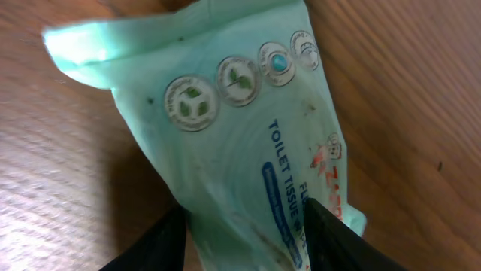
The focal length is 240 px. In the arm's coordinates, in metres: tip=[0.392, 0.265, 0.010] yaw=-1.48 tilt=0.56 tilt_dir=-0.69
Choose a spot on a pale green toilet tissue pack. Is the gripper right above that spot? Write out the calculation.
Pale green toilet tissue pack: pixel (209, 71)
Where the gripper would land: (237, 224)
Gap right in the picture ≈ -0.013 m
Gap up in the picture ≈ 0.056 m
Picture right, in the arm's axes = (cos(yaw), sin(yaw)) = (cos(-1.48), sin(-1.48)) = (0.091, -0.996)
Picture up, in the arm's axes = (-sin(yaw), cos(yaw)) = (0.996, 0.091)
Move = gap right × picture right + gap up × picture up = -0.013 × (0.091, -0.996) + 0.056 × (0.996, 0.091) = (0.055, 0.018) m
Target = tip + move = (0.392, 0.265) + (0.055, 0.018) = (0.447, 0.283) m
Distance to move = √(0.055² + 0.018²) = 0.058 m
Lined up (within 0.02 m)? 0.058 ≥ 0.02, so no
